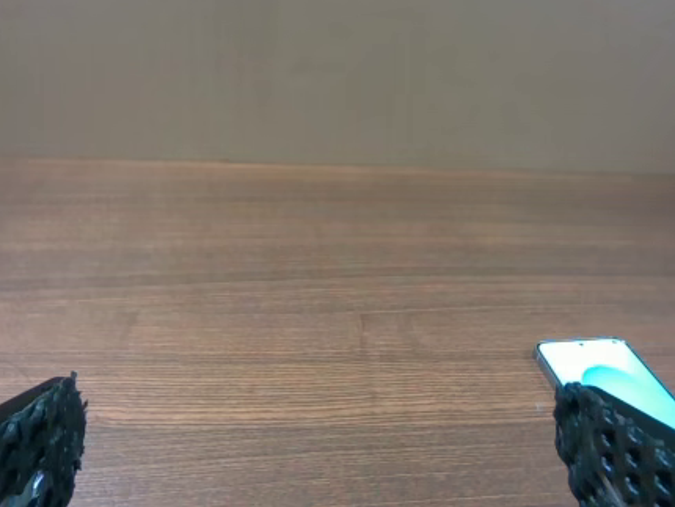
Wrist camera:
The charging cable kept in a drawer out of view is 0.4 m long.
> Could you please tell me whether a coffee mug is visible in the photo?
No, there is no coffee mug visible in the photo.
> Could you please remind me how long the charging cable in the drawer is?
0.4 m
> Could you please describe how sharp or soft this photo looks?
The photo looks a little soft, with fine detail slightly blurred.
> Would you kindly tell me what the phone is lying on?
A brown wood-grain surface
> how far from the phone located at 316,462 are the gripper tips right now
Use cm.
20.7 centimeters
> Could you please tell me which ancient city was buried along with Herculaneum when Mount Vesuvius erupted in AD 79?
The city of Pompeii was buried by that eruption.
